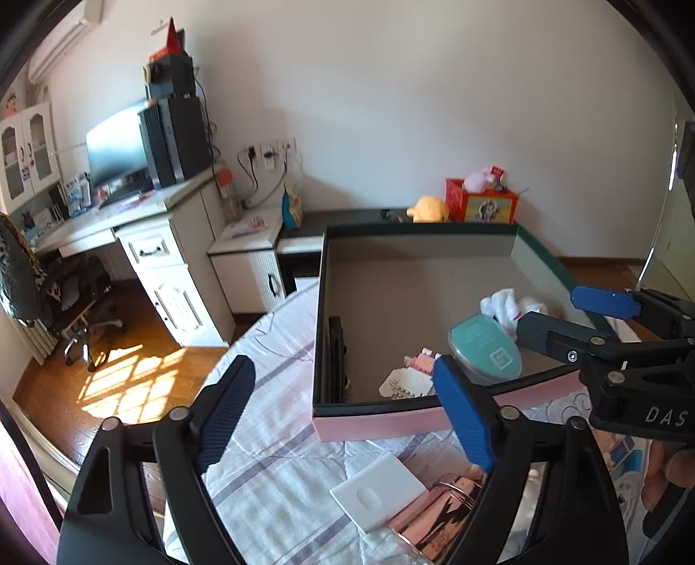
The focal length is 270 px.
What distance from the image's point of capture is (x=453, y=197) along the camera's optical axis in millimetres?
1169

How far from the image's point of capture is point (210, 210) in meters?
1.031

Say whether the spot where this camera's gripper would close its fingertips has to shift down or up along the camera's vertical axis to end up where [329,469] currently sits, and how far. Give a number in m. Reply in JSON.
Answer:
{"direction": "down", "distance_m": 0.095}

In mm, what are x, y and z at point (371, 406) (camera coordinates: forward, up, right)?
(146, -70, 17)

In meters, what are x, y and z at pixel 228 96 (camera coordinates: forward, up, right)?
(0.937, 0.888, -0.530)

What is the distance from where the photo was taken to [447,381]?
0.307ft

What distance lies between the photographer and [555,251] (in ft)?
4.776

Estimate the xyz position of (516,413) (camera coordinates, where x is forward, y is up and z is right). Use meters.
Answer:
(0.065, -0.041, 0.056)

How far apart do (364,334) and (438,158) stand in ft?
3.969

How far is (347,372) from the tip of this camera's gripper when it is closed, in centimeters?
10.0

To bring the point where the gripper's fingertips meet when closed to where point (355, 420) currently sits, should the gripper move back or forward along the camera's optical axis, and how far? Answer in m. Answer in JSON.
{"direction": "forward", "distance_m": 0.020}

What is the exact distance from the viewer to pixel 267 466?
0.158 metres

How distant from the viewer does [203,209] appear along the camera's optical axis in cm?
97.8

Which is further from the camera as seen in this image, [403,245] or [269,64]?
[269,64]

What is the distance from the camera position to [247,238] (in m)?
1.051

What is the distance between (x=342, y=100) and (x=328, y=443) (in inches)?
49.23

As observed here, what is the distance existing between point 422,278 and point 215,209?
1063mm

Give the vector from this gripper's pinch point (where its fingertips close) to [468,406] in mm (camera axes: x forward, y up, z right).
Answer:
(-56, -4, 42)

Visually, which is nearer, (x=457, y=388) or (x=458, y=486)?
(x=457, y=388)

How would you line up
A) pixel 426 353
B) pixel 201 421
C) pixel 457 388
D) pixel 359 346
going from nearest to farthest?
pixel 201 421
pixel 457 388
pixel 426 353
pixel 359 346

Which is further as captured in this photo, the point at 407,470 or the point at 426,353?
the point at 426,353

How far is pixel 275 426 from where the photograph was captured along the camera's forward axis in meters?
0.186

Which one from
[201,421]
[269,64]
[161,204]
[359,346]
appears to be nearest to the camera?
[201,421]

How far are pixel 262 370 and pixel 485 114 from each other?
4.713 feet

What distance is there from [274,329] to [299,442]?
0.125 metres

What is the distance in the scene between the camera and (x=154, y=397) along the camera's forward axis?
933 millimetres

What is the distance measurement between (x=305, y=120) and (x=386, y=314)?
1.121 m
